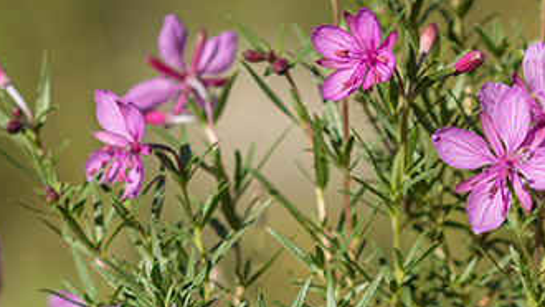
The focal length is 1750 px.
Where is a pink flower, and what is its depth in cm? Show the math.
Pixel: (501, 159)
Opposite edges: (483, 233), (514, 85)
Span in the image = sqrt((514 - 483)^2 + (233 - 85)^2) = 151 px
Real span ≈ 3.0 cm
Depth = focal length * real span / span in the image = 1750 * 3.0 / 151 = 34.8 cm
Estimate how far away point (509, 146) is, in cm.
34.5
